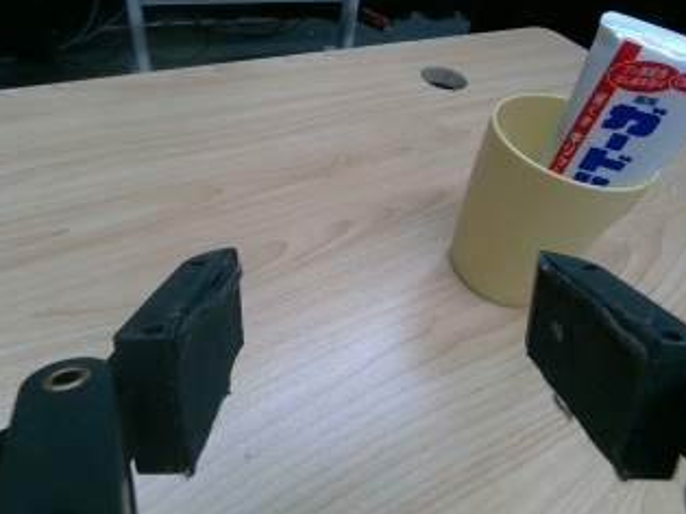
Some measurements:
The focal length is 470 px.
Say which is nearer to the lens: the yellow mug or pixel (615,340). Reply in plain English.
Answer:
From the camera's viewpoint, the closer of the yellow mug and pixel (615,340) is pixel (615,340).
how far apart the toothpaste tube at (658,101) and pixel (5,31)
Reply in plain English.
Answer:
The distance from the toothpaste tube at (658,101) to pixel (5,31) is 64.9 inches.
